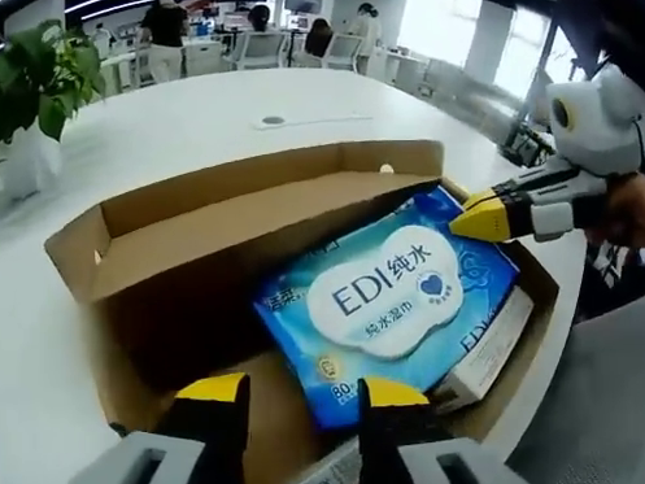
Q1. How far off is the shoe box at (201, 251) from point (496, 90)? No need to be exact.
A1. 465 centimeters.

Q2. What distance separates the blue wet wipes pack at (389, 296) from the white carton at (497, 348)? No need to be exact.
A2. 9 centimeters.

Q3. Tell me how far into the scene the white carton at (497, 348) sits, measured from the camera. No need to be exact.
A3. 15 centimeters.

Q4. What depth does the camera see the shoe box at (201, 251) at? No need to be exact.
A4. 14 centimeters.

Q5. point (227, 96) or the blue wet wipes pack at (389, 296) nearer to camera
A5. The blue wet wipes pack at (389, 296).

